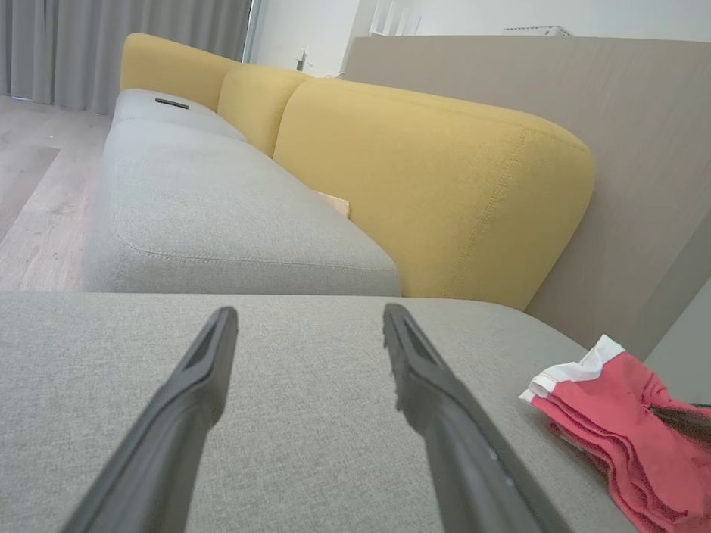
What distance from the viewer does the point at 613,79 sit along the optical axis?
84.6cm

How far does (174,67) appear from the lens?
2284 millimetres

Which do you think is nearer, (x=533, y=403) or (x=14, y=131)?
(x=533, y=403)

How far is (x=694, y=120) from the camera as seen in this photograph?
0.729m

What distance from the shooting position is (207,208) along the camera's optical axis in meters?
0.622

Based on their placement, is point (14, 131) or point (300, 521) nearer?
point (300, 521)

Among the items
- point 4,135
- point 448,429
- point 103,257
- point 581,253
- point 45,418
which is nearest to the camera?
point 448,429

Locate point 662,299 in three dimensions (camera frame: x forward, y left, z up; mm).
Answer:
(800, -615, -67)

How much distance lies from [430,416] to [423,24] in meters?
2.019

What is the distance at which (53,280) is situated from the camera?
840 millimetres

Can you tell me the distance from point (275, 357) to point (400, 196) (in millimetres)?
646

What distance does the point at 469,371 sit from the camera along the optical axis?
39.2 centimetres

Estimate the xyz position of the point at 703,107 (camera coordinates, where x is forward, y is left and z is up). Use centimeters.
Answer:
(72.0, -62.1, 28.4)

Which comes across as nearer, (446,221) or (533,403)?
(533,403)

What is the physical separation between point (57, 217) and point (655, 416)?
150.7 centimetres

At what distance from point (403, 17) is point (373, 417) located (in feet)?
6.333

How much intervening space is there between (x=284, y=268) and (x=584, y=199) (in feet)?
2.059

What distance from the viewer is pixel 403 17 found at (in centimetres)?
174.1

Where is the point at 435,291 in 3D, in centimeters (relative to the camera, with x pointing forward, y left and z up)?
(78.0, -15.9, -5.1)

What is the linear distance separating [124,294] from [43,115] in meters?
2.883

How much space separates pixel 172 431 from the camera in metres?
0.061

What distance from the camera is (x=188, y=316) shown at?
1.054 ft

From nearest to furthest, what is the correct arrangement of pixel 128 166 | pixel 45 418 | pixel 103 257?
pixel 45 418 < pixel 103 257 < pixel 128 166
